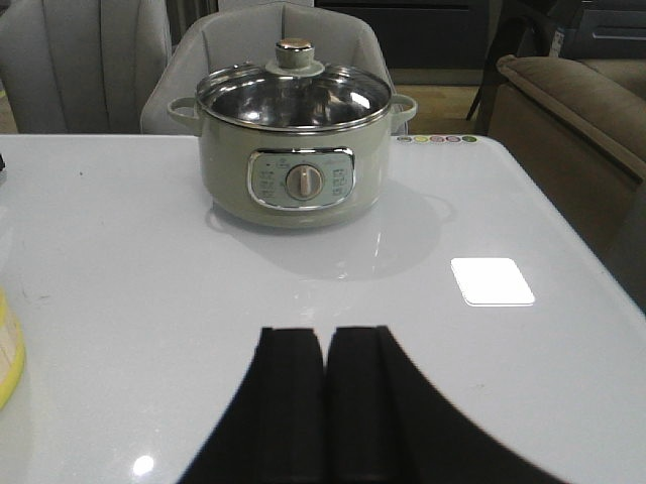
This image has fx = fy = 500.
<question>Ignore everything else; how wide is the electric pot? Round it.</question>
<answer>Around 25 centimetres.</answer>
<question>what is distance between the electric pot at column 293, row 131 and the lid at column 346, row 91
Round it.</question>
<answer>Around 11 centimetres.</answer>
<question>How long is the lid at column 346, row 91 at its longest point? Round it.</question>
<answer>Around 24 centimetres.</answer>
